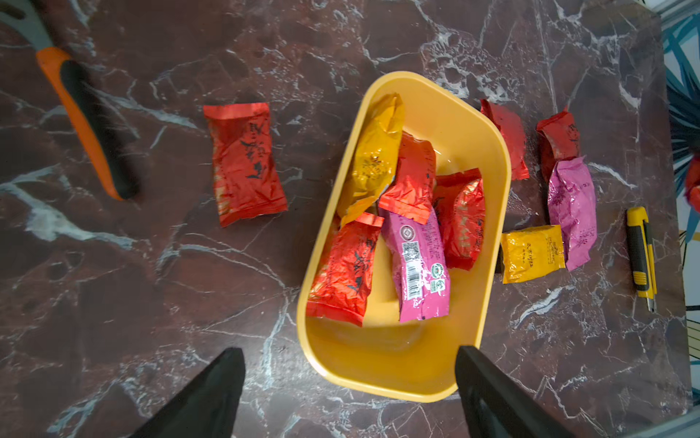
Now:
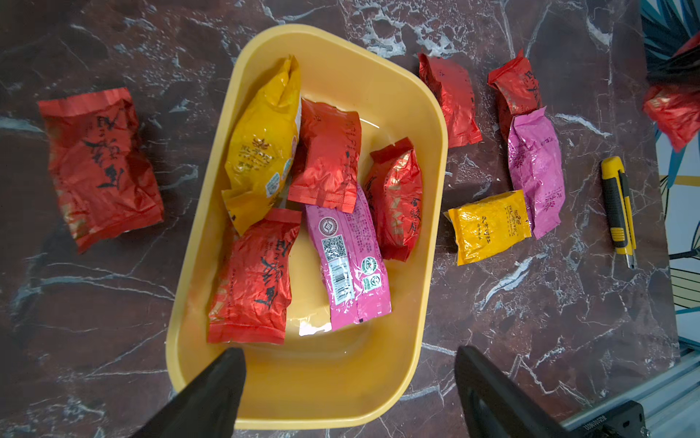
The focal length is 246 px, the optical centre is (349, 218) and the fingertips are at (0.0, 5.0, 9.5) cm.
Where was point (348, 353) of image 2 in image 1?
[403, 347]
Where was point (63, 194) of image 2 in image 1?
[220, 179]
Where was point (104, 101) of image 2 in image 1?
[250, 111]
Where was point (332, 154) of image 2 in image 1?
[416, 174]
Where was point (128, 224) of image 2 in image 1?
[259, 209]
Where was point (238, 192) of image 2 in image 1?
[365, 195]
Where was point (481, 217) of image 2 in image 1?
[526, 243]
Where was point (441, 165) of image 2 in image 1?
[504, 194]
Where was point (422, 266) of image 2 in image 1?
[484, 277]
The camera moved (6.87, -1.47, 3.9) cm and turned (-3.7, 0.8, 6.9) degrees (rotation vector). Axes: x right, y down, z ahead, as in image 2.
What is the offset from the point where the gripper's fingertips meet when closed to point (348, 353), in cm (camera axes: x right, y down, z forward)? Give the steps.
In image 1: (403, 347)
Lens distortion: small
Without the rotation = (403, 347) rotated by (3.7, -0.8, -6.9) degrees = (412, 320)
Disparity in x = 412 - 348 = 64 px
Pixels from centre = 412 - 349 = 63 px
Depth = (focal length · move right - pixels from centre · move ahead) / disparity = (246 · 6.87 - 63 · 3.9) / 64 = (1690.02 - 245.7) / 64 = 1444.32 / 64 = 22.6 cm
Right of the camera ≈ -0.1 cm
Down from the camera ≈ 11.7 cm
From the fingertips = (right, down, depth) - fingertips = (-0.1, 11.7, 22.6) - (0.0, 5.0, 9.5) = (-0.1, 6.7, 13.1) cm
Would the fingertips close on that exact spot? no
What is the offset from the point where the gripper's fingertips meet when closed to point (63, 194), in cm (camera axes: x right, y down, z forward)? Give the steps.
In image 1: (220, 179)
Lens distortion: small
Without the rotation = (220, 179) rotated by (3.7, -0.8, -6.9) degrees = (209, 179)
Disparity in x = 209 - 63 = 146 px
Pixels from centre = 209 - 349 = -140 px
Depth = (focal length · move right - pixels from centre · move ahead) / disparity = (246 · 6.87 - (-140) · 3.9) / 146 = (1690.02 - (-546)) / 146 = 2236.02 / 146 = 15.3 cm
Right of the camera = (x - centre x) · depth / focal length = (63 - 349) · 15.3 / 246 = -17.8 cm
Down from the camera = (y - centre y) · depth / focal length = (194 - 218) · 15.3 / 246 = -1.5 cm
From the fingertips = (right, down, depth) - fingertips = (-17.8, -1.5, 15.3) - (0.0, 5.0, 9.5) = (-17.8, -6.5, 5.8) cm
Would the fingertips close on that exact spot? no
